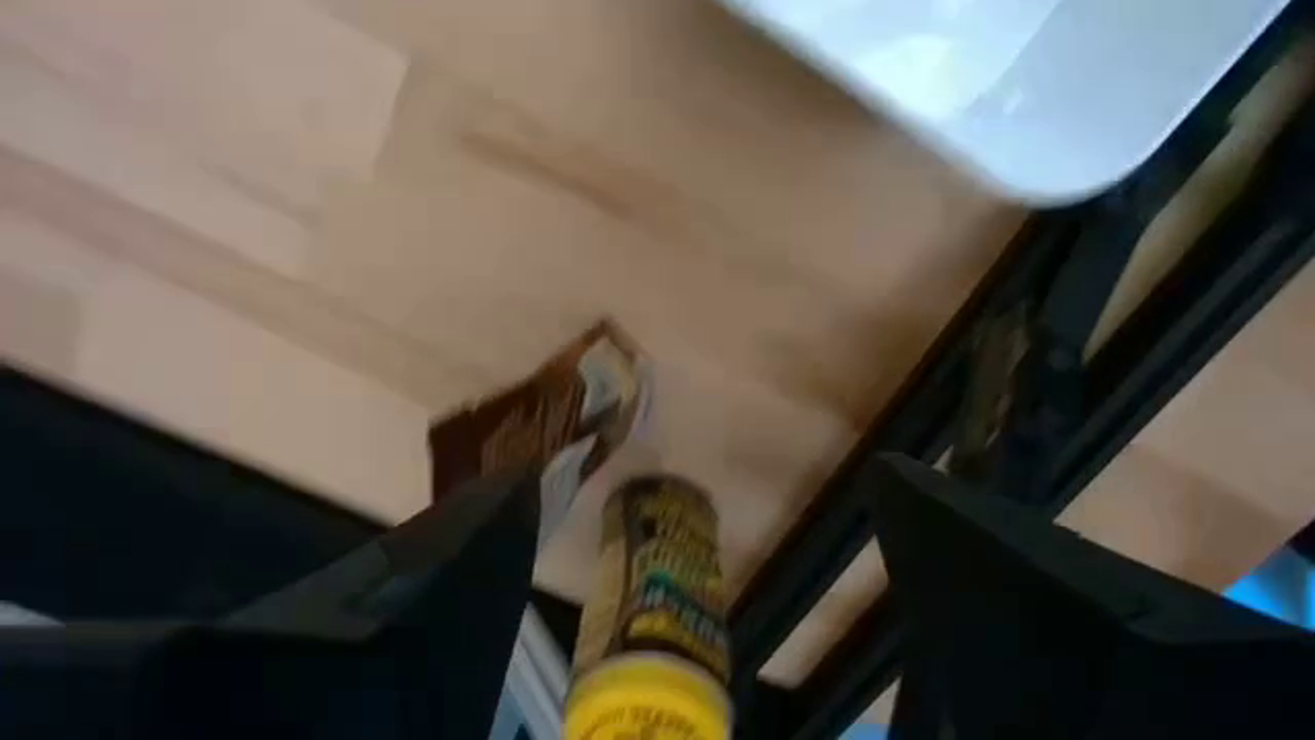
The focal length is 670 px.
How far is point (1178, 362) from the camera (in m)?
0.224
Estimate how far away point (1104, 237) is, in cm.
19.7
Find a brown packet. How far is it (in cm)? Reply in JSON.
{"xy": [555, 424], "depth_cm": 17.7}
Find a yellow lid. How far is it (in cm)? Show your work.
Location: (650, 697)
Edge pixels: (570, 696), (726, 696)
Apparent size = 726 - 570 = 156 px
Physical size ≈ 4.5 cm
Depth = focal length * physical size / apparent size = 670 * 4.5 / 156 = 19.3 cm
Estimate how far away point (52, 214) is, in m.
0.244
